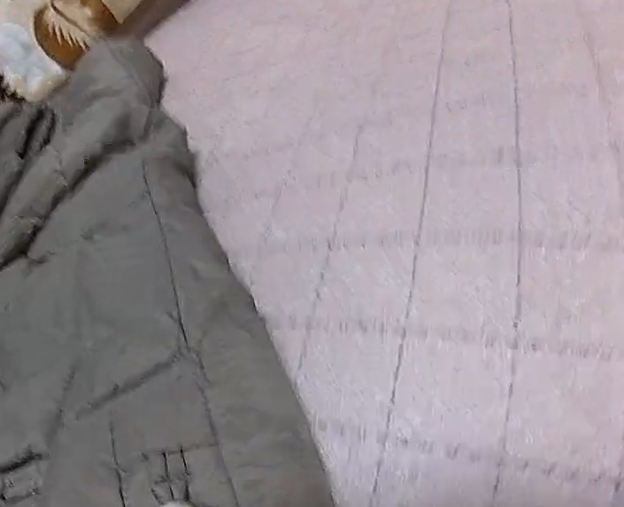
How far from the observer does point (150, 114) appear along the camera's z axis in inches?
12.73

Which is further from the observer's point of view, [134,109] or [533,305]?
[134,109]

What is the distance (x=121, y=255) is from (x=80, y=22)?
0.543m

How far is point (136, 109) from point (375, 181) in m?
0.182

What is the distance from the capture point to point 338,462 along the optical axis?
0.495 feet

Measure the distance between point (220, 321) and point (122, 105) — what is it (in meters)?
0.229

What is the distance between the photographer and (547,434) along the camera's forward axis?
0.129 metres

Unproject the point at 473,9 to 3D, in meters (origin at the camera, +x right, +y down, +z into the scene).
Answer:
(0.089, -0.134, 0.264)

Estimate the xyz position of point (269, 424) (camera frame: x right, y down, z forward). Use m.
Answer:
(-0.011, 0.046, 0.142)

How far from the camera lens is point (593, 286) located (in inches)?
5.65

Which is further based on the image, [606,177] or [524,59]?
[524,59]

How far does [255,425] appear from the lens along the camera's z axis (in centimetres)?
14.1

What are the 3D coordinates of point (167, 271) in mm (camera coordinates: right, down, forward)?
(-49, 5, 182)

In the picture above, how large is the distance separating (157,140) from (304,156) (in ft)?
0.298

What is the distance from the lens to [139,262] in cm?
19.3

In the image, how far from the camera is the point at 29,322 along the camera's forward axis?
0.727ft

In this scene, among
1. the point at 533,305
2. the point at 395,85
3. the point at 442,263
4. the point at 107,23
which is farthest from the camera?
the point at 107,23

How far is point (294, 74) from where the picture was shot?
31.8 cm

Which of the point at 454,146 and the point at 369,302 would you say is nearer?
the point at 369,302

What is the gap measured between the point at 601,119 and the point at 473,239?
6.9 centimetres

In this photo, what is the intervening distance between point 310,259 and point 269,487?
0.313ft

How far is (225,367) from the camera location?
15.2cm

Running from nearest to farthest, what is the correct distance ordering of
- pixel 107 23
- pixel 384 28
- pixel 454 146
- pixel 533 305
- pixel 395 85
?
pixel 533 305 < pixel 454 146 < pixel 395 85 < pixel 384 28 < pixel 107 23
